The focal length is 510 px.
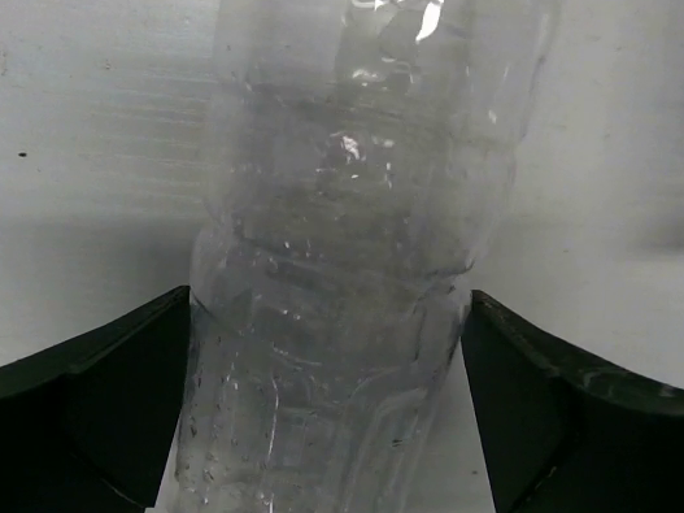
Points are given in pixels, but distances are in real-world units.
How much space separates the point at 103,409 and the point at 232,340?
1.94 inches

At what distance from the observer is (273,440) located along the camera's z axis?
148mm

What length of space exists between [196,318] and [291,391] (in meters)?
0.034

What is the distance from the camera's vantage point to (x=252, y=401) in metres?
0.145

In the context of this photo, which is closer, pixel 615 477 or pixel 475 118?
pixel 615 477

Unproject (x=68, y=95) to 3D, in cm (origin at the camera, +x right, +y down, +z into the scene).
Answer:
(-7.0, -4.1, 12.9)

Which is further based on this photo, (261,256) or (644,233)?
(644,233)

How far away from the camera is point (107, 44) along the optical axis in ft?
0.410

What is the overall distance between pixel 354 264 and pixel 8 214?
0.319 feet

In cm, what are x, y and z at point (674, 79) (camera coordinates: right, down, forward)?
(9.3, -4.9, 13.9)

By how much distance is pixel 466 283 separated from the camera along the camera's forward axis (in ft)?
0.520

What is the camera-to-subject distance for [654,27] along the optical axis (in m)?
0.133

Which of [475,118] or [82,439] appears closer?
[82,439]

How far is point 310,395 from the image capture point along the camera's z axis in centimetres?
14.4

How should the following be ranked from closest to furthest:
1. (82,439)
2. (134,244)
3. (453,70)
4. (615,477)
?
(615,477) < (82,439) < (453,70) < (134,244)

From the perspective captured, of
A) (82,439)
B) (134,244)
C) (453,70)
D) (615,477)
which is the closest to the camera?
(615,477)

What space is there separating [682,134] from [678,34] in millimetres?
28

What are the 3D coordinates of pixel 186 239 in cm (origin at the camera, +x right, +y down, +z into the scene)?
(-4.5, -0.5, 14.8)

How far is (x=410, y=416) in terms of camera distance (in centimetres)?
16.2

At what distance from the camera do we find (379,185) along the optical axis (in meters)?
0.131

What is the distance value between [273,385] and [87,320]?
62 millimetres

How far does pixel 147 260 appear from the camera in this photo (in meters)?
0.149

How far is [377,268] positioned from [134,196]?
7.0 centimetres
